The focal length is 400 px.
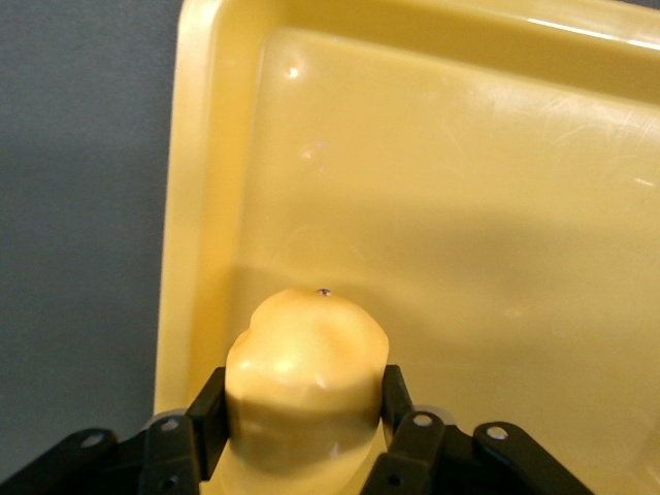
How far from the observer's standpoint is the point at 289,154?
0.18 metres

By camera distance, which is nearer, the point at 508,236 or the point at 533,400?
the point at 508,236

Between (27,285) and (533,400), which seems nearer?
(27,285)

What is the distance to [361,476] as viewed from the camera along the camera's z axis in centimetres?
17.6

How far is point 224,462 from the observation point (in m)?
0.14

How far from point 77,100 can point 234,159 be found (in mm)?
72

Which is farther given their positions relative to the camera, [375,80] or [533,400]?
[533,400]

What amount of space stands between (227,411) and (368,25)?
0.16 meters

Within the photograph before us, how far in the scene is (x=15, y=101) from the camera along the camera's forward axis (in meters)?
0.17

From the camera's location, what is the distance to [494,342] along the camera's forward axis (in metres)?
0.21

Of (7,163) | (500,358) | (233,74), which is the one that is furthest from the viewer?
(500,358)

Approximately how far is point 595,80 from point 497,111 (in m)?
0.04

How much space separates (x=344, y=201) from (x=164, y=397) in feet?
0.40

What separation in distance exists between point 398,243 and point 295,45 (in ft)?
0.32

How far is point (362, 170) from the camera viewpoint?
0.18m

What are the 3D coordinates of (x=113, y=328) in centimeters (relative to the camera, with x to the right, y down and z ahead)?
(-11.1, 3.9, 20.2)

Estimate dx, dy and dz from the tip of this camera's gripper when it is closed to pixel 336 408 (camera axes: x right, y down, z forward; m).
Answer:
(0.011, -0.011, -0.033)

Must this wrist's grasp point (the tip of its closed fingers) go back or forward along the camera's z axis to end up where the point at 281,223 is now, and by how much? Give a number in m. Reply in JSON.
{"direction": "forward", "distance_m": 0.021}

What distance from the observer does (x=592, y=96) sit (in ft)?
0.57

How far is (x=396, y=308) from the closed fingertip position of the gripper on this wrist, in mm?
64

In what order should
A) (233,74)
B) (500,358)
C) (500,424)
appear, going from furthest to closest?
(500,358), (233,74), (500,424)

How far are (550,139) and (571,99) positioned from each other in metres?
0.02

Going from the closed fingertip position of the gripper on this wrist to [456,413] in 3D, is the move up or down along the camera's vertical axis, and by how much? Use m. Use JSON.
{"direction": "down", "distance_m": 0.026}

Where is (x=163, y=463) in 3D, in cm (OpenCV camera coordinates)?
(-3.9, 4.8, 9.0)

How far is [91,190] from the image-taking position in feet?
0.59

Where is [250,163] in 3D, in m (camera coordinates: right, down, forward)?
(-0.037, -0.039, 0.177)

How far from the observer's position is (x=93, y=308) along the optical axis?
0.650 ft
